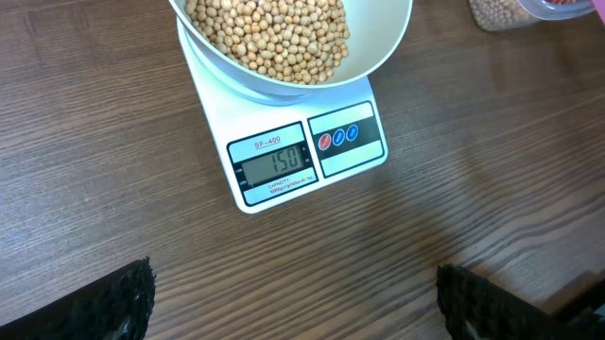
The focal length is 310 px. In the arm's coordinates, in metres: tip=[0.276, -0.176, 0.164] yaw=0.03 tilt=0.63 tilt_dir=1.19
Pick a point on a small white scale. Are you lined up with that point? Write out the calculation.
Small white scale: at (295, 145)
Spot straight below the gripper: (245, 231)
Error right in the image ≈ 0.038 m
Error up in the image ≈ 0.073 m
Image right, in the arm's axes = (cos(yaw), sin(yaw)) = (cos(0.03), sin(0.03)) = (1.000, 0.030)
Image up, in the arm's axes = (-sin(yaw), cos(yaw)) = (-0.030, 1.000)
Move = error right · image right + error up · image up = 0.038 · (1.000, 0.030) + 0.073 · (-0.030, 1.000) = (0.036, 0.074) m
Goal = tip + move = (0.276, -0.176) + (0.036, 0.074) = (0.312, -0.102) m
Distance to move = √(0.036² + 0.074²) = 0.082 m
Lined up (within 0.02 m)? 0.082 ≥ 0.02, so no
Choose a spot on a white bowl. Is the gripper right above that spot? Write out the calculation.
White bowl: at (376, 17)
Spot straight below the gripper: (245, 231)
Error right in the image ≈ 0.086 m
Error up in the image ≈ 0.165 m
Image right, in the arm's axes = (cos(yaw), sin(yaw)) = (cos(0.03), sin(0.03)) = (1.000, 0.030)
Image up, in the arm's axes = (-sin(yaw), cos(yaw)) = (-0.030, 1.000)
Move = error right · image right + error up · image up = 0.086 · (1.000, 0.030) + 0.165 · (-0.030, 1.000) = (0.081, 0.168) m
Goal = tip + move = (0.276, -0.176) + (0.081, 0.168) = (0.357, -0.008) m
Distance to move = √(0.081² + 0.168²) = 0.187 m
Lined up (within 0.02 m)? 0.187 ≥ 0.02, so no
